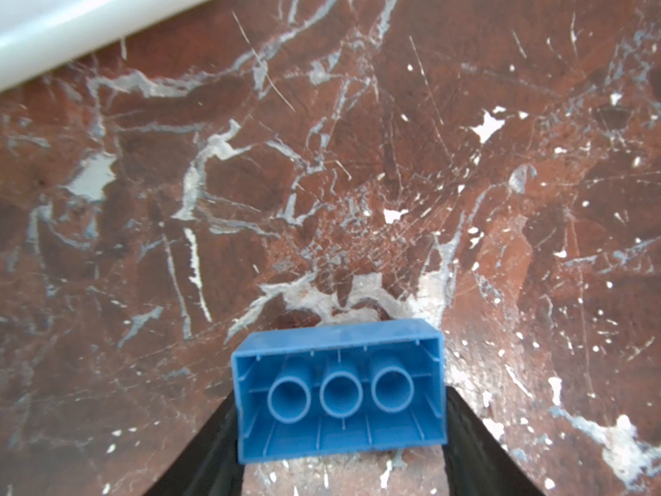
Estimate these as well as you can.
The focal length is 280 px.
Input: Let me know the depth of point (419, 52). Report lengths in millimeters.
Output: 108mm.
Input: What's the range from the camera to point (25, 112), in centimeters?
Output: 11.5cm.
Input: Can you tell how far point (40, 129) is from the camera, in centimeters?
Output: 11.5cm.
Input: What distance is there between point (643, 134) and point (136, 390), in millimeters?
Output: 221mm.
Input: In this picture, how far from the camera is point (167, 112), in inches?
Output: 4.4in.
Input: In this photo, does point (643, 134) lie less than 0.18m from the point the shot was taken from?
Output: Yes.
